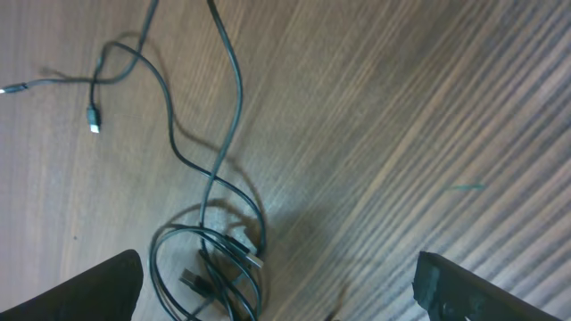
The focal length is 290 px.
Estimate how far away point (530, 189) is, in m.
0.13
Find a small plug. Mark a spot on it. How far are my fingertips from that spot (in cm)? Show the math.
Where the fingertips would meet: pixel (282, 265), depth ≈ 9.5 cm
Small plug: pixel (94, 117), depth ≈ 27.5 cm
Ahead = object depth - fingertip depth = 27.5 - 9.5 = 18.0 cm
Right of the fingertips ≈ -18.1 cm
Down from the fingertips ≈ -7.5 cm
Distance = sqrt(ahead^2 + right^2 + down^2) = sqrt(18.0^2 + (-18.1)^2 + (-7.5)^2) = 26.6 cm
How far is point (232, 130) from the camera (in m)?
0.20
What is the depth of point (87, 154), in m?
0.30
